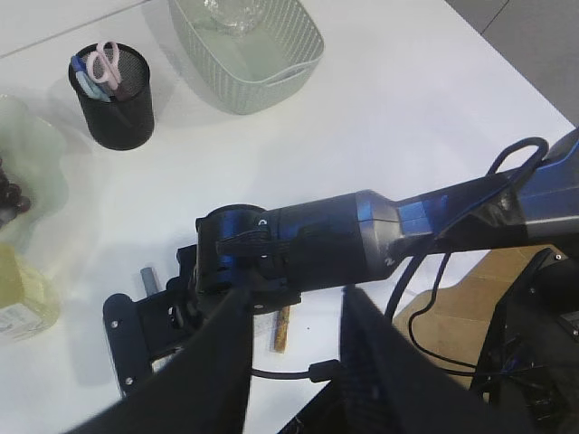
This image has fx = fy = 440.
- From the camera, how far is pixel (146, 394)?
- 7.2 cm.
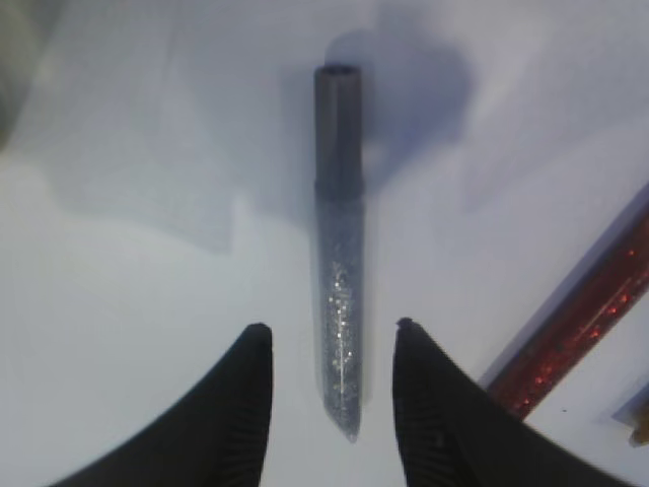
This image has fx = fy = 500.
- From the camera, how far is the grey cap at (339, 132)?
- 13.1 cm.
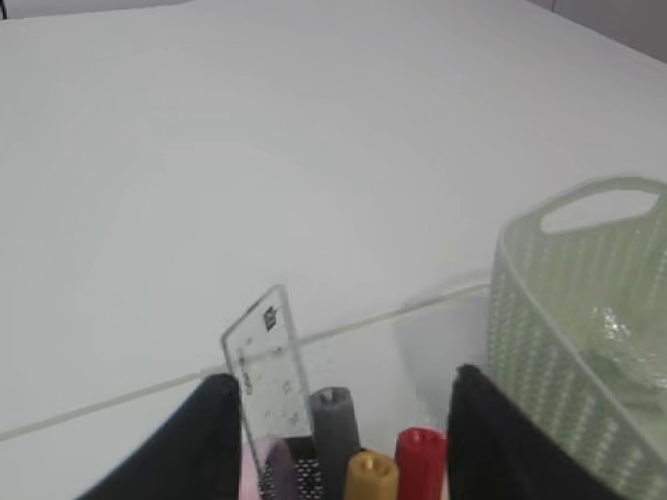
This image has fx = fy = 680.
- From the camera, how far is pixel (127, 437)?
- 31.9 cm.
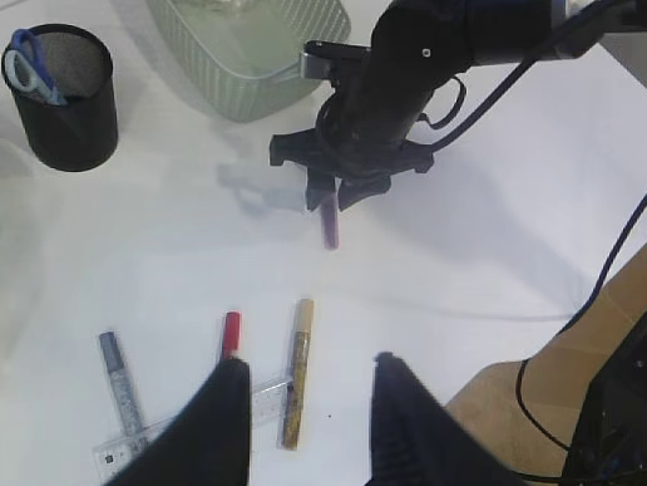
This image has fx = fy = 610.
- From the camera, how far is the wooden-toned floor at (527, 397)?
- 149.6 cm.
